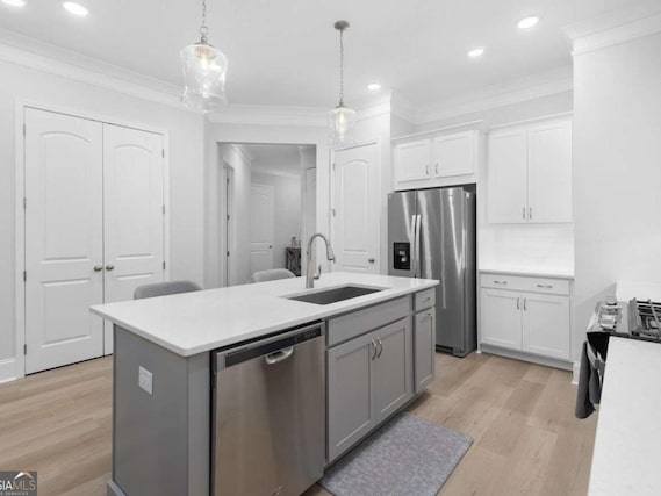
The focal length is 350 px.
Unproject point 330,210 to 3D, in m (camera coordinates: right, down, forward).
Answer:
(0.00, -0.50, 4.70)

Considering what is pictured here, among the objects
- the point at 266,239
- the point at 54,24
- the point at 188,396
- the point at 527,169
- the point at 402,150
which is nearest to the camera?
the point at 188,396

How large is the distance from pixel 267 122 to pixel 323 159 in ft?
2.84

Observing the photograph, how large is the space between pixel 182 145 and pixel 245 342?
3419 mm

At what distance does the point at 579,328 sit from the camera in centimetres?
285

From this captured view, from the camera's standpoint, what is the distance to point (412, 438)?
6.98 feet

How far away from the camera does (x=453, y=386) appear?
2871 millimetres

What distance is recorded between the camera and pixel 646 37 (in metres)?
2.52

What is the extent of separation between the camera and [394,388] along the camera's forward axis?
2.23 meters

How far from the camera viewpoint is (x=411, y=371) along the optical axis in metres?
2.43

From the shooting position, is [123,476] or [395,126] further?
[395,126]

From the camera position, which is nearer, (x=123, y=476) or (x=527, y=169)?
(x=123, y=476)

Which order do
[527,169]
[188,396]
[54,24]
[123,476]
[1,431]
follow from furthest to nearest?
[527,169] → [54,24] → [1,431] → [123,476] → [188,396]

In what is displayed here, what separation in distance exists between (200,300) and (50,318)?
2200 millimetres

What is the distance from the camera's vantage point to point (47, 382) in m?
2.93

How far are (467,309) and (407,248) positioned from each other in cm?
90

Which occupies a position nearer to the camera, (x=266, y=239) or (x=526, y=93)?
(x=526, y=93)

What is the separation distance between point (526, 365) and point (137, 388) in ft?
10.8

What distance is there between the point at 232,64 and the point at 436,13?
1.95m

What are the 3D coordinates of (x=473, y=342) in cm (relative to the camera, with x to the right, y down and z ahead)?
(151, 99, 368)

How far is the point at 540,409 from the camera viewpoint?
2.47 metres

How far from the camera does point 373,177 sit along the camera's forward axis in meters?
4.31

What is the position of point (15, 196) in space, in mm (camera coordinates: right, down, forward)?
(-2644, -429, 2977)
